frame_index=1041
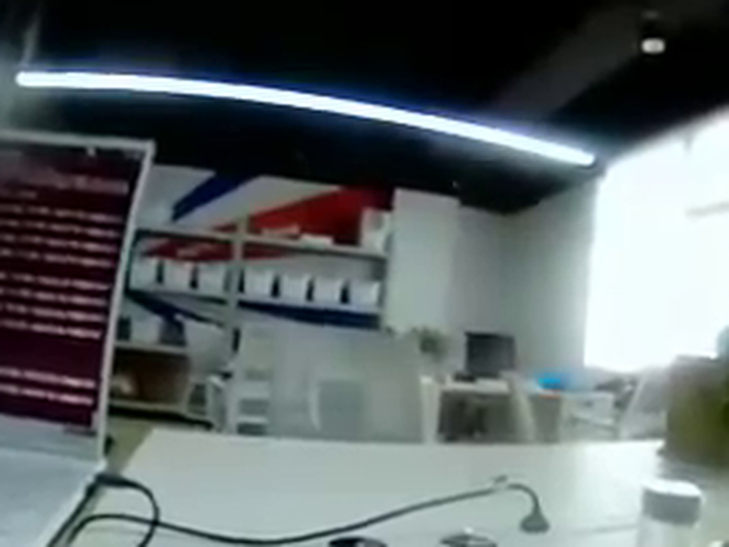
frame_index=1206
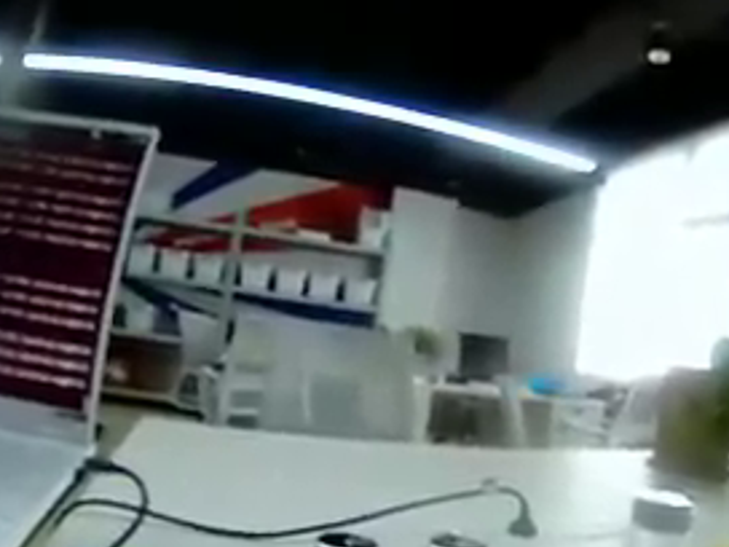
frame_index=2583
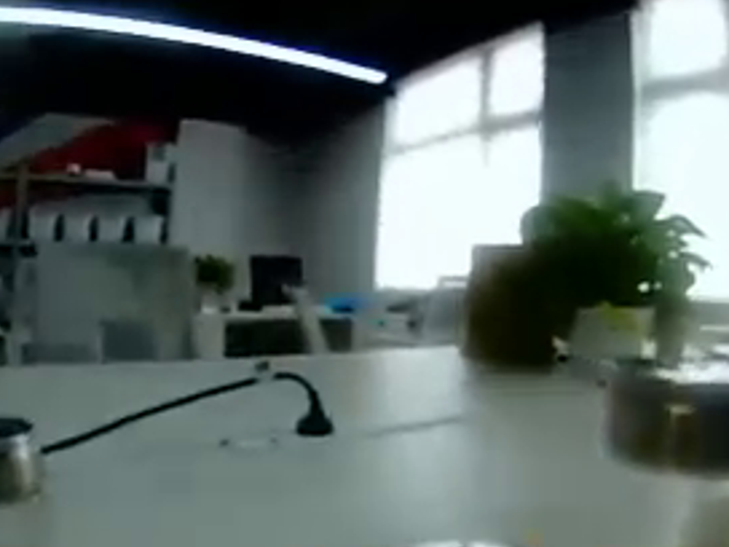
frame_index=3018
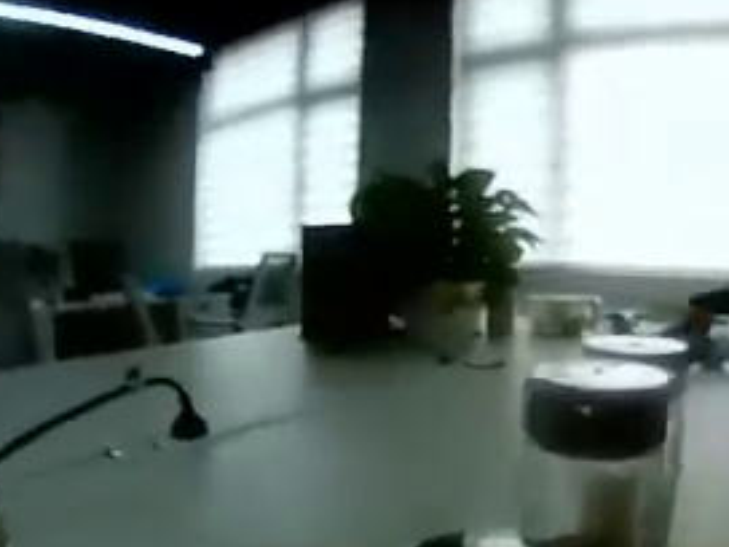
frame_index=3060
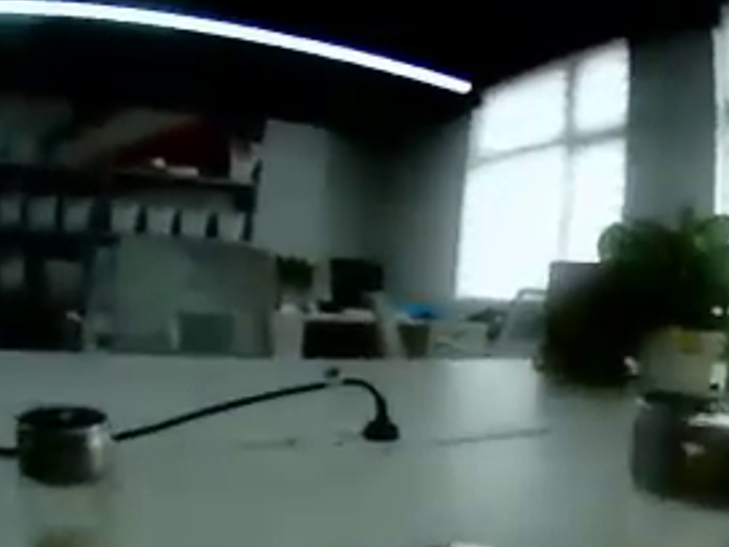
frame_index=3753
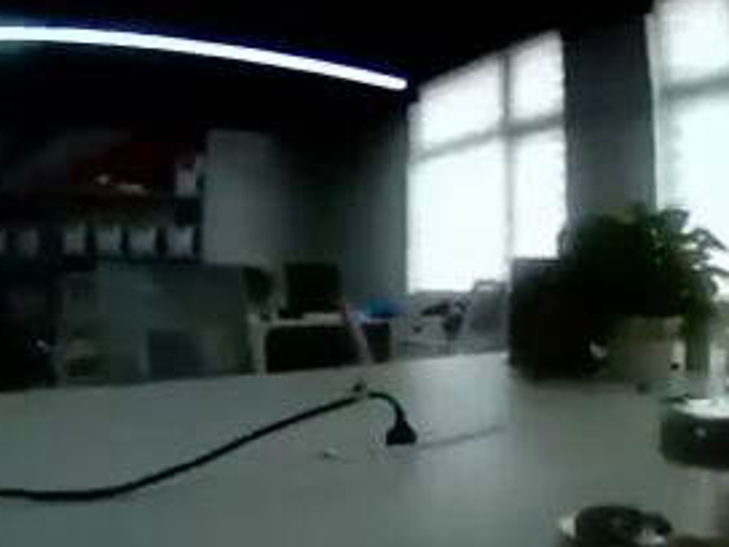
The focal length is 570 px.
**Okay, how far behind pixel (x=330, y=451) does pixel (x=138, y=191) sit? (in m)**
About 4.20 m

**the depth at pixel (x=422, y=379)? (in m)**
About 1.10 m

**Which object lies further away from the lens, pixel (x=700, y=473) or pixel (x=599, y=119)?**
Pixel (x=599, y=119)

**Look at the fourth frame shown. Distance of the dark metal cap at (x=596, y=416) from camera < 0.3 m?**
Yes

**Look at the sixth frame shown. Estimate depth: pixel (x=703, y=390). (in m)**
About 0.88 m

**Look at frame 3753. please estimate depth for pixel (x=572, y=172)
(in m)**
About 3.13 m

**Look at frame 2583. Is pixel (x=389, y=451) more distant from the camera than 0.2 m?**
Yes

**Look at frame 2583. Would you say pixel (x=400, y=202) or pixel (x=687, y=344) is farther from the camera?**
Pixel (x=400, y=202)

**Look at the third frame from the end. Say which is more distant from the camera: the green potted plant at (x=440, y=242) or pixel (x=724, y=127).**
Pixel (x=724, y=127)

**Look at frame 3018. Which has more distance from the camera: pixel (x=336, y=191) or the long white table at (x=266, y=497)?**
Pixel (x=336, y=191)

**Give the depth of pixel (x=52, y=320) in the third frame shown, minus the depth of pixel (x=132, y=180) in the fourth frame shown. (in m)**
-3.81 m

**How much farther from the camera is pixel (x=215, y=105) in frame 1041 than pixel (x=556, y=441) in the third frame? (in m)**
4.28 m

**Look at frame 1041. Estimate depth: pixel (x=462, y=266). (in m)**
About 5.50 m

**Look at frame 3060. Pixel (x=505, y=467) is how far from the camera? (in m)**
About 0.47 m

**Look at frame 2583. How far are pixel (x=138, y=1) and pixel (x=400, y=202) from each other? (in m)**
About 2.53 m

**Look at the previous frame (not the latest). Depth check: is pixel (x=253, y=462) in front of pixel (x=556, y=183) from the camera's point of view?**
Yes

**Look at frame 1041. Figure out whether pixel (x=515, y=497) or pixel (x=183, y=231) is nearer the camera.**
Pixel (x=515, y=497)

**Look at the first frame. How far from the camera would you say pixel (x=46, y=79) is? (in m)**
About 3.26 m

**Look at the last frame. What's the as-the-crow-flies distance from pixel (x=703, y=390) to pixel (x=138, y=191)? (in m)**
About 4.85 m

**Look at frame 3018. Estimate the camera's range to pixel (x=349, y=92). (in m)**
About 3.40 m

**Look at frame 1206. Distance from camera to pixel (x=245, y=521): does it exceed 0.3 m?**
Yes

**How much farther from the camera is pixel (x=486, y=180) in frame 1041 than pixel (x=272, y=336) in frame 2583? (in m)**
2.61 m

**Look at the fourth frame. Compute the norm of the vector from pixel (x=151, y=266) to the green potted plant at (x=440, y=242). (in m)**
About 4.27 m

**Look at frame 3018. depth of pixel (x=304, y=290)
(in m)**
About 1.22 m

